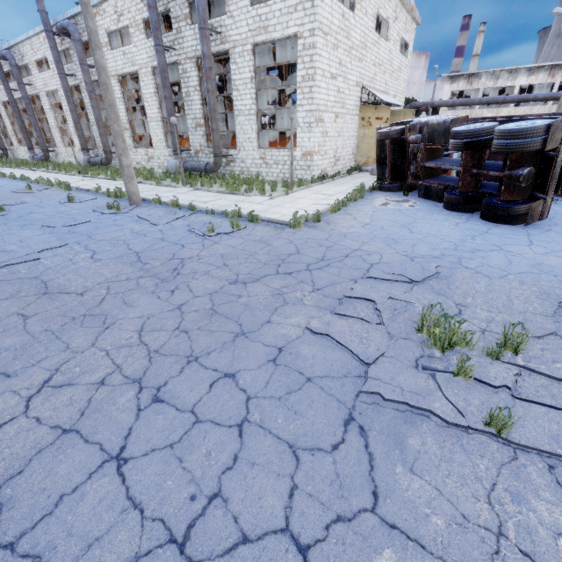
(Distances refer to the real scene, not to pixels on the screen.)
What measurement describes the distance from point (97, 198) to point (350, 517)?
1528 cm

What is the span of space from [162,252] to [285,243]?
3108 millimetres

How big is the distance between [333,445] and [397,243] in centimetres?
586

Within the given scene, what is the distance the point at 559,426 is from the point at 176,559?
3.48 m

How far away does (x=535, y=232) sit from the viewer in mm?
7871

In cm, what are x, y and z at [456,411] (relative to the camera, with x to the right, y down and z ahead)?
(176, 131, 282)

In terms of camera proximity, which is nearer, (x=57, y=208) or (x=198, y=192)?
(x=57, y=208)

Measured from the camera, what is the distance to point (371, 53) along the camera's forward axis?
18594mm

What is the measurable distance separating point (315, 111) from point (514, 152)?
10.0 meters

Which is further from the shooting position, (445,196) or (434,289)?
(445,196)

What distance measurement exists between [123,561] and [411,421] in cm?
256

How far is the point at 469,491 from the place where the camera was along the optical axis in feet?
7.33

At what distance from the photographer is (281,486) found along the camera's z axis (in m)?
2.29

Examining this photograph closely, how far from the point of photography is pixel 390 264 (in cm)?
608

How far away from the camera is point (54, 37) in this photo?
23.0 metres

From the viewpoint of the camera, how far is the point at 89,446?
262cm

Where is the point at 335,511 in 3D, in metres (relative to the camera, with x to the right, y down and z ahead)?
(0.41, 1.75, 2.13)

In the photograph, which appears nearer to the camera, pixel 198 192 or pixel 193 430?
pixel 193 430

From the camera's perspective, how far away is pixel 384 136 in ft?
40.9

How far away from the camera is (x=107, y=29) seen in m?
20.5

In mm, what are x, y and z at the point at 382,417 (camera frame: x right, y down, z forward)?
(1021, 1374, 2828)

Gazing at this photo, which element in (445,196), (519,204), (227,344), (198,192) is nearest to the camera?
(227,344)

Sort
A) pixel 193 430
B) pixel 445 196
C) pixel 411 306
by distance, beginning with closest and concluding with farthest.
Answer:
1. pixel 193 430
2. pixel 411 306
3. pixel 445 196
